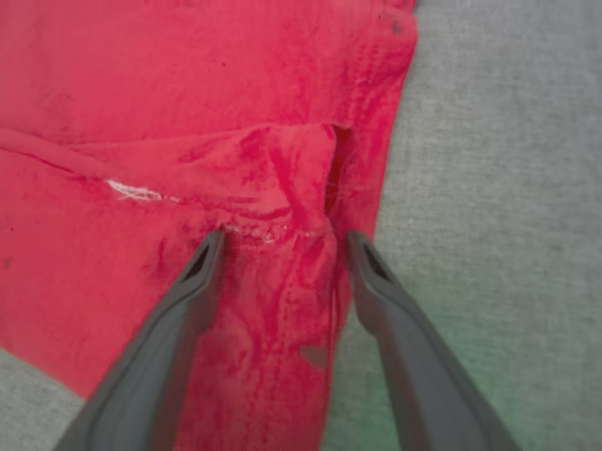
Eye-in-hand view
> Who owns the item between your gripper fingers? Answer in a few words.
Can't tell from the photo.
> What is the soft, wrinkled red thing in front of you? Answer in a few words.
A piece of red fabric
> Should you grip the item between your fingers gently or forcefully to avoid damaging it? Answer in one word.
Gently
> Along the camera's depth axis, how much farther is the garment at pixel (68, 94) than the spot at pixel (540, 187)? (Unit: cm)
3 centimetres
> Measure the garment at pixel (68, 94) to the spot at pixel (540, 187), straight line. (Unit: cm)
20 centimetres
